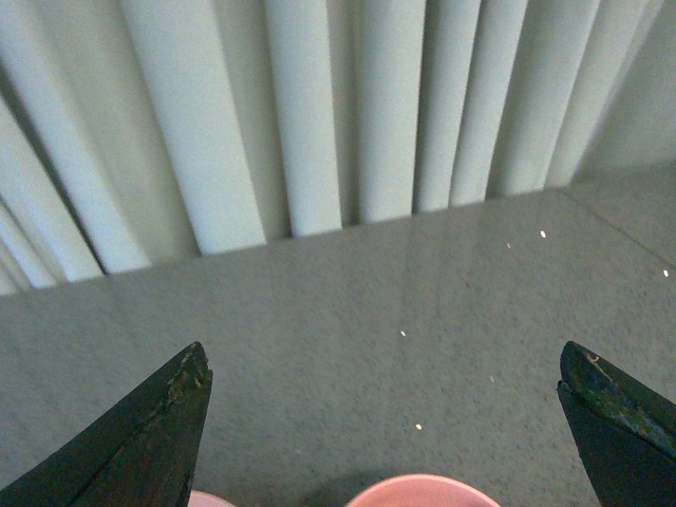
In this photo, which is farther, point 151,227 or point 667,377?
point 151,227

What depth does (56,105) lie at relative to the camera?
0.394 meters

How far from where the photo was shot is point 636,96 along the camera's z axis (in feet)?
2.069

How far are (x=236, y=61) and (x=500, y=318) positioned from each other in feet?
1.295

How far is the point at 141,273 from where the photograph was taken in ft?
1.762

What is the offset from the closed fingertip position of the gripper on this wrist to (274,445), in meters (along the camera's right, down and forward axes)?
(-0.062, 0.133, 0.248)

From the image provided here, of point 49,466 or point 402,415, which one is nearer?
point 49,466

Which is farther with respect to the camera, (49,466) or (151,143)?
(151,143)

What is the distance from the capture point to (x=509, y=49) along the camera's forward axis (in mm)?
488

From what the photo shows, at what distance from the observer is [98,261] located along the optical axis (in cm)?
52.9

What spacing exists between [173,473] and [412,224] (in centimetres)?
55.3

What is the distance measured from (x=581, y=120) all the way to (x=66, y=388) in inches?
28.72

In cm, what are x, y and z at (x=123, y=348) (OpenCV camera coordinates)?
(-22.5, 9.3, 43.8)

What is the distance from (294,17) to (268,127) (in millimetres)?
131

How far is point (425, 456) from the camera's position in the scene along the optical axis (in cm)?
33.9

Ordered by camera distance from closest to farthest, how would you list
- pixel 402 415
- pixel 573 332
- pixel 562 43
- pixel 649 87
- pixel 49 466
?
pixel 49 466, pixel 402 415, pixel 573 332, pixel 562 43, pixel 649 87

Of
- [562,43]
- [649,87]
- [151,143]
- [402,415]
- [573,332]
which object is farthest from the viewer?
[649,87]

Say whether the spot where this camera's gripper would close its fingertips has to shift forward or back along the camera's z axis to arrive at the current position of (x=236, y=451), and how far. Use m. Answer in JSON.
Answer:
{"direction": "forward", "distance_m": 0.243}

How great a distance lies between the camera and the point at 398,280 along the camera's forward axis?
514 mm

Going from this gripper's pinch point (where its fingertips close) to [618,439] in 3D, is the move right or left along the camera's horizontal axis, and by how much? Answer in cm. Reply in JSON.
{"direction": "right", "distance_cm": 4.4}

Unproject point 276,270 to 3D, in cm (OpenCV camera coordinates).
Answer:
(-7.8, 1.4, 53.5)

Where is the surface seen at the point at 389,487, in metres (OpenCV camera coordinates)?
(0.033, 0.145, 0.267)

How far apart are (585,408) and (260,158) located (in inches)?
19.13

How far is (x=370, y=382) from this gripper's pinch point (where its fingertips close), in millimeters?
312

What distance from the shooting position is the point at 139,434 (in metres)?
0.070

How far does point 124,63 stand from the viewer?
417 millimetres

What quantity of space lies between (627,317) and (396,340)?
0.840 ft
